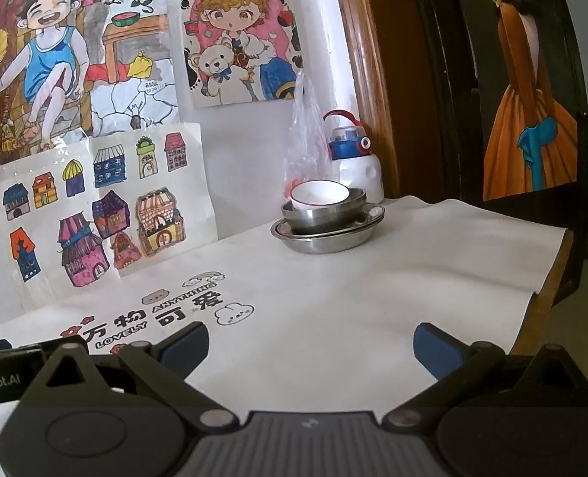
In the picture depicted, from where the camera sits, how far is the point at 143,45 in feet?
1.40

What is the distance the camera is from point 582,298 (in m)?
1.02

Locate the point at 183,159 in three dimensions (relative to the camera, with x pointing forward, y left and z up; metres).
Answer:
(0.517, 0.190, 0.136)

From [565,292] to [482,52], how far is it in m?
1.13

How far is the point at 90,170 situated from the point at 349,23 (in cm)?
58.3

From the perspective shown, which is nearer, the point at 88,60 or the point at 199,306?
the point at 199,306

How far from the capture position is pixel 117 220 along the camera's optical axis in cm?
46.0

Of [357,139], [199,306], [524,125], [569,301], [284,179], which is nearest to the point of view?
[199,306]

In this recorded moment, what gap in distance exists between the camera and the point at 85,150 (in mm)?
405

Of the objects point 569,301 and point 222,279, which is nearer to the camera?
point 222,279

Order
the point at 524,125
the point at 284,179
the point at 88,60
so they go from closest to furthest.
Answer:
1. the point at 88,60
2. the point at 284,179
3. the point at 524,125

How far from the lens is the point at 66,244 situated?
41.0cm

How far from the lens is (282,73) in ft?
1.97

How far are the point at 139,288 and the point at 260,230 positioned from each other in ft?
0.82

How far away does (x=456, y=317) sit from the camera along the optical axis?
0.776 ft

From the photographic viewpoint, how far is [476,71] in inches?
27.03

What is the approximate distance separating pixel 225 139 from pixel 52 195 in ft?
1.05

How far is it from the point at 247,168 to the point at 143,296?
1.033ft

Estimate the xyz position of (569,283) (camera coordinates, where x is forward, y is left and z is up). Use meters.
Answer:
(1.058, -1.271, -0.201)

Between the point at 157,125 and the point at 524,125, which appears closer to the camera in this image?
the point at 157,125

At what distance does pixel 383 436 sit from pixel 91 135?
534 millimetres

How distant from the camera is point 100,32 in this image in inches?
14.66

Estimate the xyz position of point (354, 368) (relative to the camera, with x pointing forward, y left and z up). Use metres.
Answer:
(0.212, -0.043, -0.093)
